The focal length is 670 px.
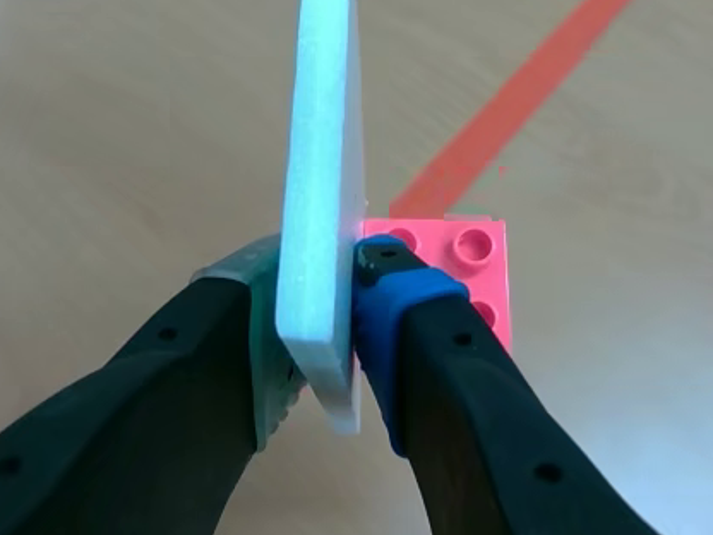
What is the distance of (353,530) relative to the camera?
21.5 centimetres

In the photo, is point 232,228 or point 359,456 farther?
point 232,228

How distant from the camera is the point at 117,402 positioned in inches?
3.02

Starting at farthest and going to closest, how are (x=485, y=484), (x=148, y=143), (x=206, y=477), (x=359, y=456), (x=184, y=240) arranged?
(x=148, y=143), (x=184, y=240), (x=359, y=456), (x=206, y=477), (x=485, y=484)

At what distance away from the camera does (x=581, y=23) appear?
346 millimetres

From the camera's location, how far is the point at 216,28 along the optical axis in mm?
335

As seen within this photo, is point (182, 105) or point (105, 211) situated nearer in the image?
point (105, 211)

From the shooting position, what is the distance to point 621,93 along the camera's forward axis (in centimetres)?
31.9

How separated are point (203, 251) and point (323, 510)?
11.0 cm

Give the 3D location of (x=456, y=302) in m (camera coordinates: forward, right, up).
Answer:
(0.099, 0.015, -0.005)

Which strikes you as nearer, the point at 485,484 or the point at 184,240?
the point at 485,484

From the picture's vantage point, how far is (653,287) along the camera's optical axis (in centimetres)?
26.3

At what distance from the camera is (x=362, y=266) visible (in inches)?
4.51

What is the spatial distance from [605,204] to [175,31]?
22.3 centimetres

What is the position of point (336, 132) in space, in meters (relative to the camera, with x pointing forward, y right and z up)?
(0.086, -0.002, 0.017)

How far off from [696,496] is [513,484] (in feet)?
0.642

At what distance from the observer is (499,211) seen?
280 mm

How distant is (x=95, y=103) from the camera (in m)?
0.307

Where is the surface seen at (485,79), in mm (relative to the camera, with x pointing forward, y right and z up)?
(322, 63, 92)

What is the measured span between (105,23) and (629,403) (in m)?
0.297

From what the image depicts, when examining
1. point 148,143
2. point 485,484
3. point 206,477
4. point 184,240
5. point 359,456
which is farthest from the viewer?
point 148,143

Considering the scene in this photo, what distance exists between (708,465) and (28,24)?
0.356 metres

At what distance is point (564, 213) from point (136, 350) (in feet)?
0.743
